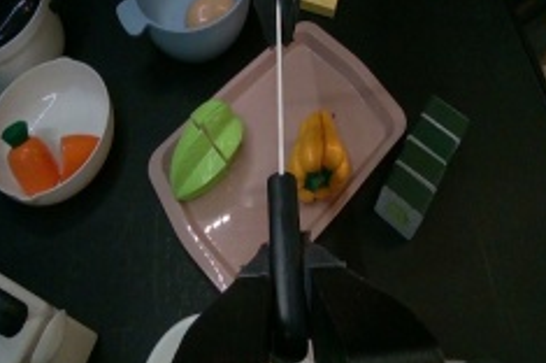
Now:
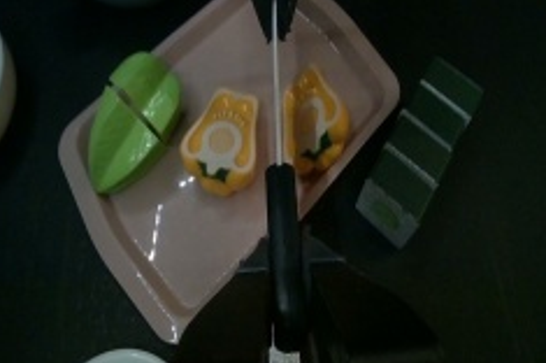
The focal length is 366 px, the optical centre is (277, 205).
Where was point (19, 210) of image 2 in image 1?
[119, 215]
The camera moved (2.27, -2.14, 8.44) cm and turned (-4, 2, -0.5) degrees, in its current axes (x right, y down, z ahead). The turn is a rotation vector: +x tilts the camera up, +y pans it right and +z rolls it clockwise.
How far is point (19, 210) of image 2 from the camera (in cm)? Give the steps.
Match in image 1: (119, 215)
Lens distortion: small
With the camera's turn undone = (119, 215) rotated by (4, -2, 0.5) degrees = (104, 188)
Shift in x = 104 − 19 = 85 px
Pixels from centre = 104 − 277 = -173 px
Depth = (focal length × move right − pixels from centre × move ahead) / shift = (366 × 2.27 − (-173) × 8.44) / 85 = (830.82 − (-1460.12)) / 85 = 2290.94 / 85 = 27.0 cm
